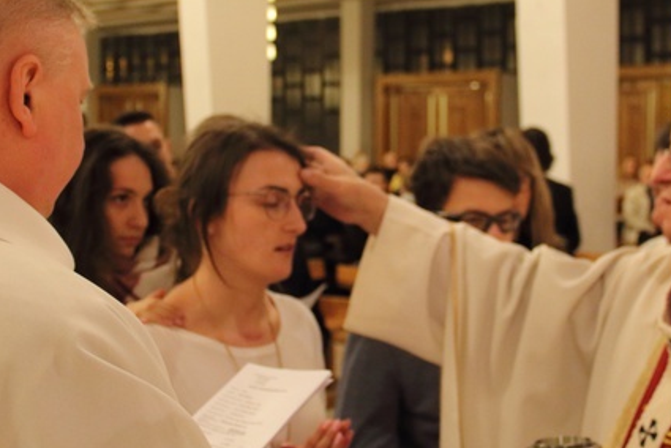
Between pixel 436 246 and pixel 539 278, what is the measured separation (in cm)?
26

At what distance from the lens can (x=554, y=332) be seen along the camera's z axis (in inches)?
97.6

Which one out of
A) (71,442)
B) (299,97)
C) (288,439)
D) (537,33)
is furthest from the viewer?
(299,97)

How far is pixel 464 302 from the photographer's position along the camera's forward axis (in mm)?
2533

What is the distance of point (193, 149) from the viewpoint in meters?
2.43

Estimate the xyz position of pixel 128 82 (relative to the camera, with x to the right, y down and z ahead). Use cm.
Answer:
(-383, -262, 1961)

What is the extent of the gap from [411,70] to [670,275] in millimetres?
13679

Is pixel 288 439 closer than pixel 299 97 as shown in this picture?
Yes

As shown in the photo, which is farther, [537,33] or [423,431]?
[537,33]

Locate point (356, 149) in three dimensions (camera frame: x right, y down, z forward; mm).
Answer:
(315, -1148, 16159)

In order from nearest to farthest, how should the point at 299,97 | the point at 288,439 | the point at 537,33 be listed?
the point at 288,439
the point at 537,33
the point at 299,97

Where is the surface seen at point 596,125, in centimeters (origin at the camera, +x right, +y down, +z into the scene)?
(148, -56, 596)

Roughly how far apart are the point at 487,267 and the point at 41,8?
5.08 feet

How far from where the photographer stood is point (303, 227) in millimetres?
2368

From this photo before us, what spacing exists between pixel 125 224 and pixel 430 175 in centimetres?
91

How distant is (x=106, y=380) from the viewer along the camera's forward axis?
108cm

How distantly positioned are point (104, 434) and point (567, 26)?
5.06 meters

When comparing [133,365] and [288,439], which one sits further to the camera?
[288,439]

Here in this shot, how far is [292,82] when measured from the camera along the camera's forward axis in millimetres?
17006

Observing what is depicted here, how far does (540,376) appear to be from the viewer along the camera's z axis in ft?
8.14

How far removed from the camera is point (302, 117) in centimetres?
1696

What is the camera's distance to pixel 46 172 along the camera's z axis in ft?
4.09

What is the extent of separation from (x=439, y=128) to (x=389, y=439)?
1326 cm
